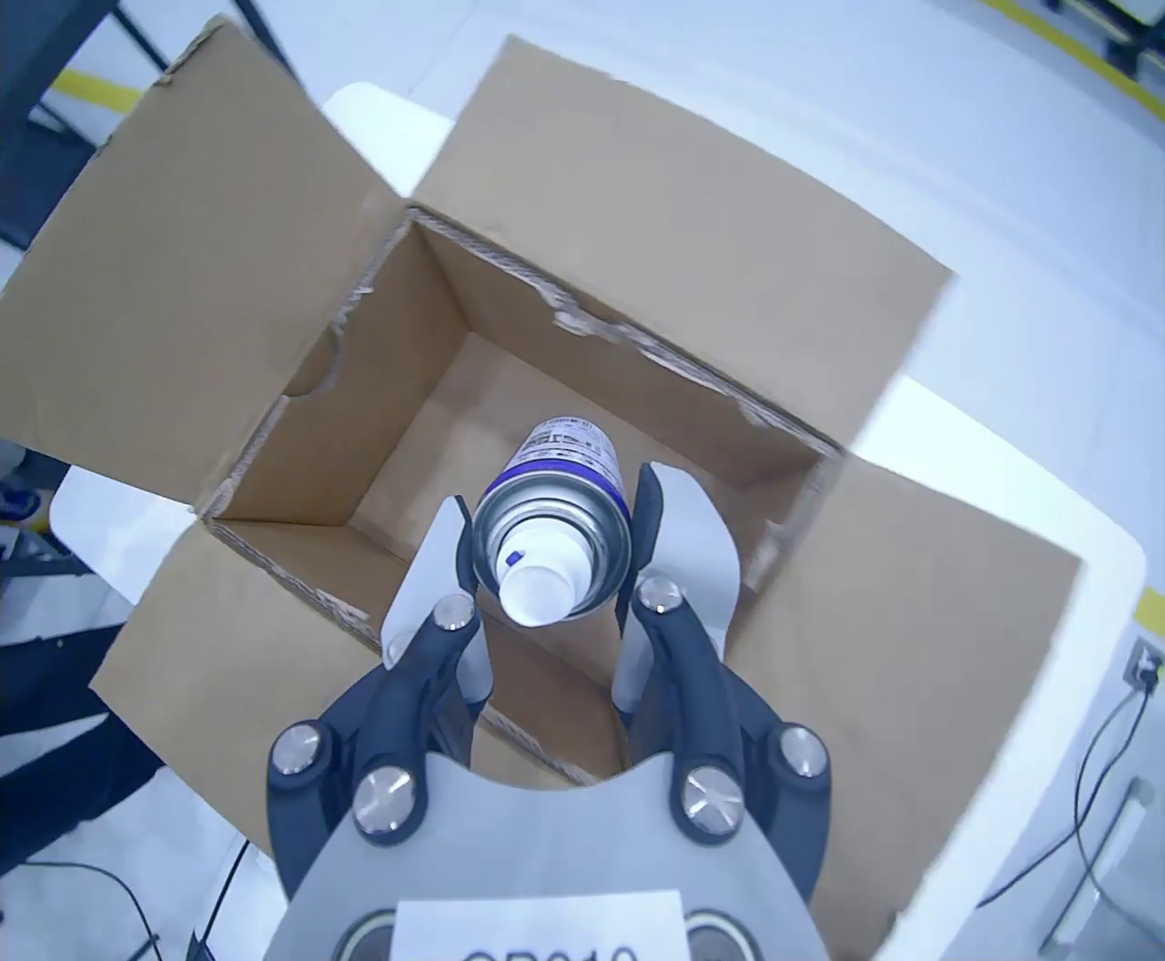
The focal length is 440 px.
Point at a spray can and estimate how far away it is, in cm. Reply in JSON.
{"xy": [555, 511], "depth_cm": 9.8}
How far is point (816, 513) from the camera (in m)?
0.232
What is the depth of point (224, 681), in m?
0.230
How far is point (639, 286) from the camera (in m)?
0.256
